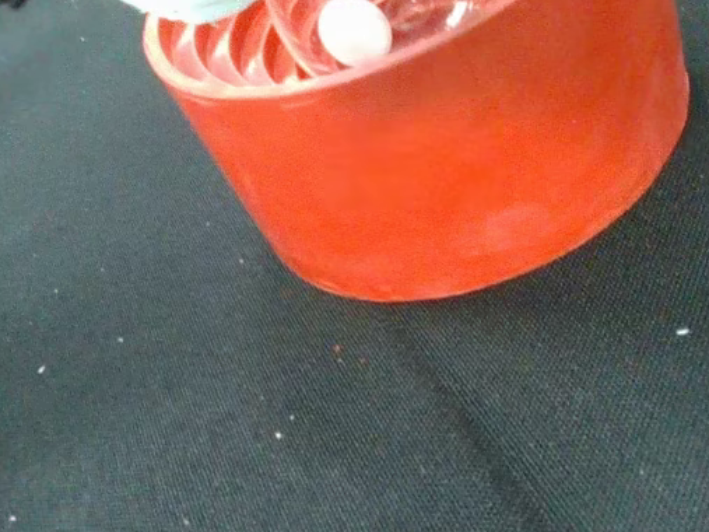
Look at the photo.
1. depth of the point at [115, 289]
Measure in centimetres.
19.8 cm.
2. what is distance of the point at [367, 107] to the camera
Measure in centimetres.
12.8 cm.
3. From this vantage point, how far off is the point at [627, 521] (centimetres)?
11.8 cm.
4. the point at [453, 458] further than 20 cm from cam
No.
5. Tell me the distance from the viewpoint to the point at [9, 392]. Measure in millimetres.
186 mm.
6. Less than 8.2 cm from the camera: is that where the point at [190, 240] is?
No.
